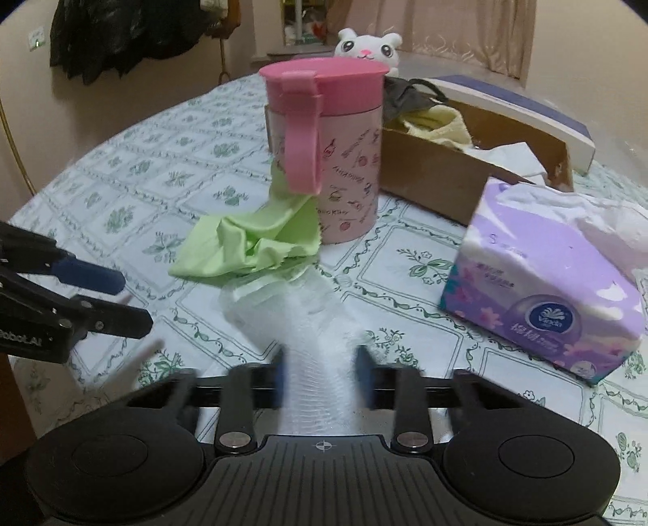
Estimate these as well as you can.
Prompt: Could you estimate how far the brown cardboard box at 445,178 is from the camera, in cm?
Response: 23.1

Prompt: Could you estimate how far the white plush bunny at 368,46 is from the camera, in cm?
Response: 43.4

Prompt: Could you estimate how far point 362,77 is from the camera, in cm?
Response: 15.2

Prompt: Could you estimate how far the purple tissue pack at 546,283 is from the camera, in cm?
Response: 12.8

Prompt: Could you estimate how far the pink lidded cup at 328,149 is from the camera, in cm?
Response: 18.1

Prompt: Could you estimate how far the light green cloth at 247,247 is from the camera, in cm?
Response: 20.1

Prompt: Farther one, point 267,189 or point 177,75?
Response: point 177,75

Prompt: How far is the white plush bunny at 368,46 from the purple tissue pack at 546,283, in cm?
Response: 53.1

